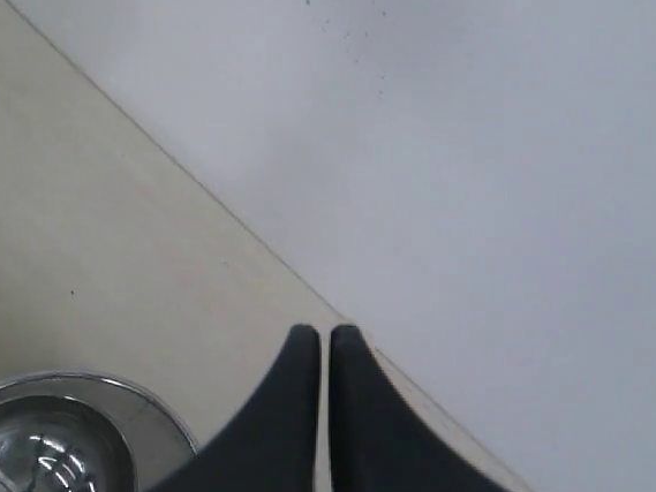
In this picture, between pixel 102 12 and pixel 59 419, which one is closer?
pixel 59 419

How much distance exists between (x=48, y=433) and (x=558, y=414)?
1.451 feet

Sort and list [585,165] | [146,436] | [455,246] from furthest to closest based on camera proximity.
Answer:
[455,246], [146,436], [585,165]

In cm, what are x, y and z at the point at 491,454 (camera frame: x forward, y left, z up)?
(64.2, -18.0, -22.9)

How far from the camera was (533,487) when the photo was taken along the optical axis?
2.109ft

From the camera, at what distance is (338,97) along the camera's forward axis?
0.466 metres

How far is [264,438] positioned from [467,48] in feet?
1.170

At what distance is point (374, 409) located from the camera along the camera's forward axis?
8.4 cm

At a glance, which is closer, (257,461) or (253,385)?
(257,461)

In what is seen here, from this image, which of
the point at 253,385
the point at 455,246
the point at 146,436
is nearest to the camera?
the point at 146,436

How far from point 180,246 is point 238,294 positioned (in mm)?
79

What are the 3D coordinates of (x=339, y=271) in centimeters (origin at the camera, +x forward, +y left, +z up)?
(61.6, -1.3, -2.7)

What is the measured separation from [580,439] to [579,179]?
29.8 cm

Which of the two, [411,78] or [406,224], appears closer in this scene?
[411,78]

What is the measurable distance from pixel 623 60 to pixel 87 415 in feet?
1.393

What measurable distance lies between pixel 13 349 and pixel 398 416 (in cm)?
49.0

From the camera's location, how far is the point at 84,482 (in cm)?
41.4

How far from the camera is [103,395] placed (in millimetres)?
429

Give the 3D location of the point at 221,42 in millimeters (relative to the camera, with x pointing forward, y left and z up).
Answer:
(500, 94, 182)

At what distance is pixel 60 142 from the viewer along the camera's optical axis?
593 millimetres

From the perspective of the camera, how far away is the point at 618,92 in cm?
34.2

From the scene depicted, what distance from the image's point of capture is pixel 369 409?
0.084 m

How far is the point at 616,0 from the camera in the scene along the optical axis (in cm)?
31.0
